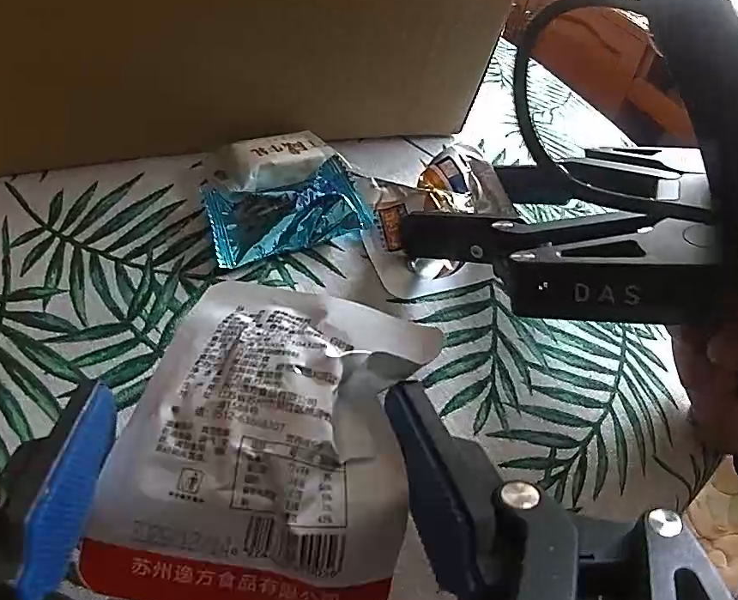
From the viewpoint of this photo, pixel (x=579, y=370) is 7.9 inches away.
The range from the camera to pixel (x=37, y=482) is 2.7 inches.
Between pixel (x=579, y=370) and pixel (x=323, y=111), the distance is 6.2 inches.
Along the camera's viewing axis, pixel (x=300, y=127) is 9.1 inches out.
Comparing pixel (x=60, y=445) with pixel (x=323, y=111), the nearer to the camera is pixel (x=60, y=445).
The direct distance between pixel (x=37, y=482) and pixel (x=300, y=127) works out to 7.7 inches.
